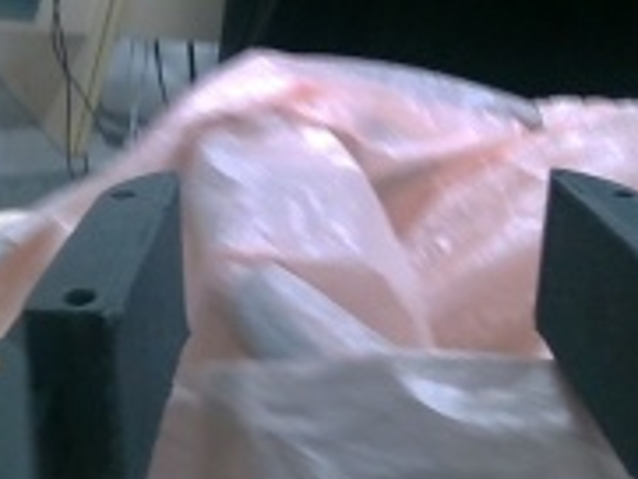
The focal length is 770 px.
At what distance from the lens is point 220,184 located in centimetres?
16.2

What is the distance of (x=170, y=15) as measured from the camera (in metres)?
1.78

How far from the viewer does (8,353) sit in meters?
0.07

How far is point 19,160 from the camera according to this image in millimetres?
1757

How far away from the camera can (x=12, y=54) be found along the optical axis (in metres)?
1.99

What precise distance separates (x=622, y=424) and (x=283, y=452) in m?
0.05

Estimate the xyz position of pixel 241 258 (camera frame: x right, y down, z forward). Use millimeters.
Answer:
(-15, 4, 146)

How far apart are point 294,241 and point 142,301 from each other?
0.08 meters

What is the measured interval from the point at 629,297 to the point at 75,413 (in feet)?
0.20

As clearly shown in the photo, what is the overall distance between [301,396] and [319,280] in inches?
1.47

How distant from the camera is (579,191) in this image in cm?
9.9

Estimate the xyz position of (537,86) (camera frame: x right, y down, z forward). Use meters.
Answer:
(0.383, -0.271, 1.349)

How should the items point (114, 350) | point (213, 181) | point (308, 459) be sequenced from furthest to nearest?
point (213, 181), point (308, 459), point (114, 350)

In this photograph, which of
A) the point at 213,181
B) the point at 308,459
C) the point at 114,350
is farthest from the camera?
the point at 213,181

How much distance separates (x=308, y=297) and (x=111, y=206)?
53mm

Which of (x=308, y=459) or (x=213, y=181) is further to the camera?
(x=213, y=181)

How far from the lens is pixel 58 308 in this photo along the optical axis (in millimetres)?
71

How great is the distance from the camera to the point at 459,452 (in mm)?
110

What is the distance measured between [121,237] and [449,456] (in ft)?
0.18

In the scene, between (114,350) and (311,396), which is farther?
(311,396)

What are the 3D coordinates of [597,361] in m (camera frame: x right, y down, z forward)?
(0.033, 0.014, 0.093)

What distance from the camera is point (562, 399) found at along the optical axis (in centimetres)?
11.1
